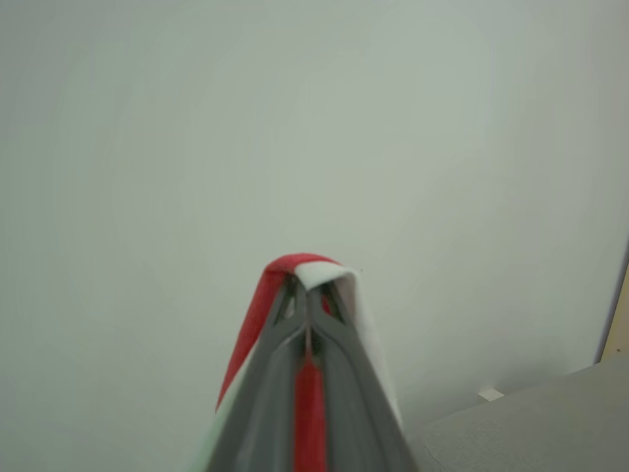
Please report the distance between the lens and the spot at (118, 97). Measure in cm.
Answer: Roughly 47.4 cm.
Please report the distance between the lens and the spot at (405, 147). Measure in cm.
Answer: Roughly 74.5 cm.
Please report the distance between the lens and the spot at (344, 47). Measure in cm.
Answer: Roughly 63.4 cm.
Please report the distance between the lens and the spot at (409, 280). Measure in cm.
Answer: Roughly 81.5 cm.
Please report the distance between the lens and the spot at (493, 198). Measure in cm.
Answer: Roughly 90.8 cm.
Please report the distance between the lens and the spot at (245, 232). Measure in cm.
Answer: Roughly 60.2 cm.
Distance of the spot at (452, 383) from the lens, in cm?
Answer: 96.4 cm, roughly.
